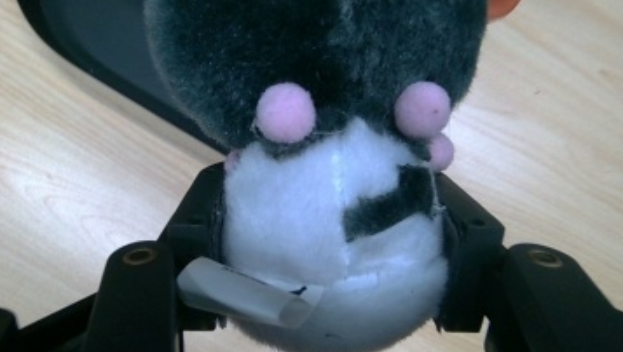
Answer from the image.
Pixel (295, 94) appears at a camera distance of 6cm.
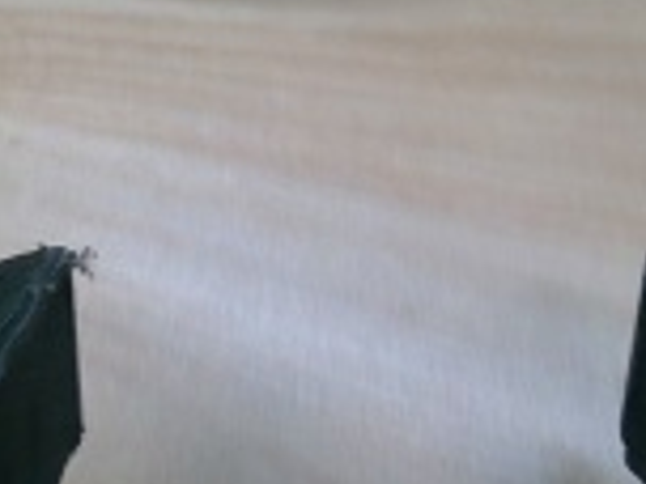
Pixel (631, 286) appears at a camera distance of 13cm.
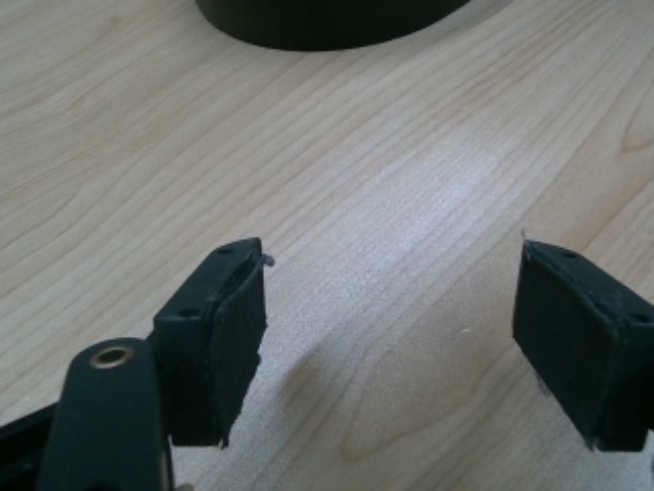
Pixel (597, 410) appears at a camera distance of 7cm.
